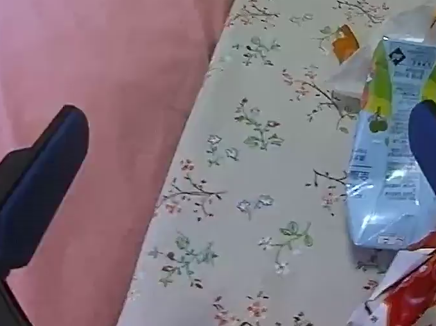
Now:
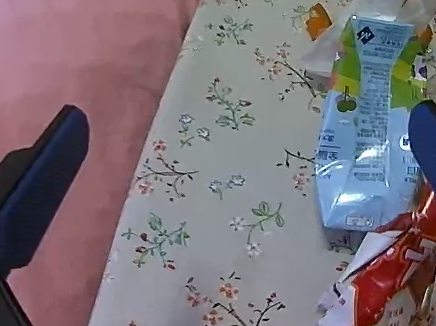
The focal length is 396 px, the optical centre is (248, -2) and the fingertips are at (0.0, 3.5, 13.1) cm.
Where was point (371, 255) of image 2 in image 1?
[403, 273]
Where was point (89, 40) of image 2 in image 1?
[117, 59]
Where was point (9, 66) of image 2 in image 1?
[36, 83]
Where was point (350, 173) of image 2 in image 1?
[381, 192]
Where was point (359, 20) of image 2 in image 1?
[390, 42]
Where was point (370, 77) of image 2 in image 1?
[401, 97]
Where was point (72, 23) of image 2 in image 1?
[99, 41]
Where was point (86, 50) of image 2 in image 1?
[113, 69]
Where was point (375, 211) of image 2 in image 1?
[407, 229]
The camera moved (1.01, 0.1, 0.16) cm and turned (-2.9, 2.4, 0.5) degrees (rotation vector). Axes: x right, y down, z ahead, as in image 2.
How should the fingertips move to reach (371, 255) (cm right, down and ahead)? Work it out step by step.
In image 1: (403, 273)
Lens distortion: too large to triangulate
Depth by eye ≈ 14.5 cm
Right of the camera ≈ 5.6 cm
Down from the camera ≈ 11.6 cm
Offset = (right, down, depth) − fingertips = (5.6, 11.6, 14.5) − (0.0, 3.5, 13.1) = (5.6, 8.1, 1.4) cm
Would the fingertips close on that exact spot? no
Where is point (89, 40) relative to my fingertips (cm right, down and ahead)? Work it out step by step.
In image 1: (117, 59)
Lens distortion: too large to triangulate
Depth by eye ≈ 31.7 cm
Right of the camera ≈ -13.6 cm
Down from the camera ≈ 3.6 cm
Offset = (right, down, depth) − fingertips = (-13.6, 3.6, 31.7) − (0.0, 3.5, 13.1) = (-13.6, 0.1, 18.6) cm
Would the fingertips close on that exact spot? no
